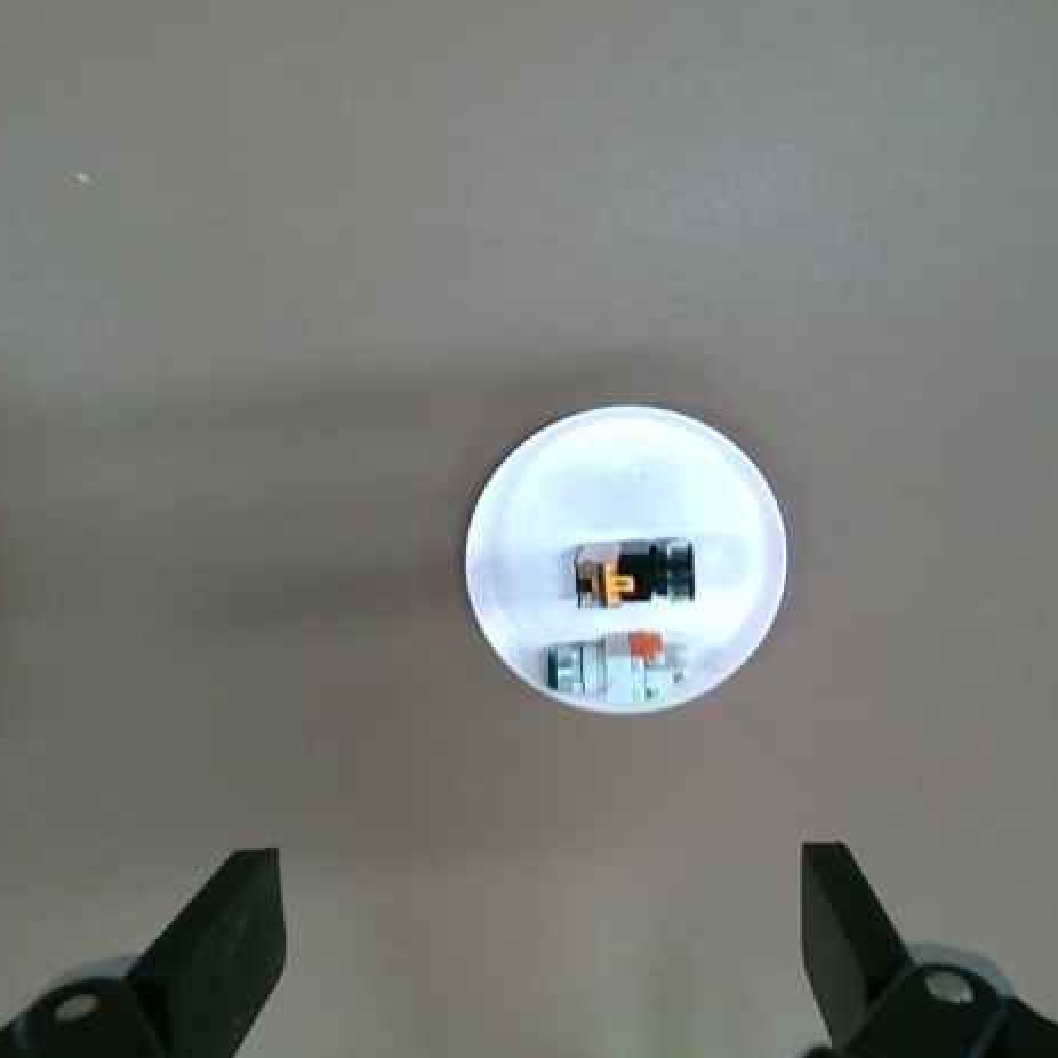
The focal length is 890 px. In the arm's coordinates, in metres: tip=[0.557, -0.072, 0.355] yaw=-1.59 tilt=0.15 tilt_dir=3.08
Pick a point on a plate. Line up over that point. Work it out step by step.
Plate: pixel (611, 474)
Spot straight below the gripper: (577, 477)
Gap right in the picture ≈ 0.019 m
Gap up in the picture ≈ 0.001 m
Picture right, in the arm's axes = (cos(yaw), sin(yaw)) = (cos(-1.59), sin(-1.59)) = (-0.019, -1.000)
Picture up, in the arm's axes = (-sin(yaw), cos(yaw)) = (1.000, -0.019)
Move = gap right * picture right + gap up * picture up = 0.019 * (-0.019, -1.000) + 0.001 * (1.000, -0.019) = (0.001, -0.019) m
Target = tip + move = (0.557, -0.072) + (0.001, -0.019) = (0.558, -0.091) m
Distance to move = sqrt(0.001^2 + (-0.019)^2) = 0.019 m
Lined up before the move (within 0.02 m)? 0.019 < 0.02, so yes
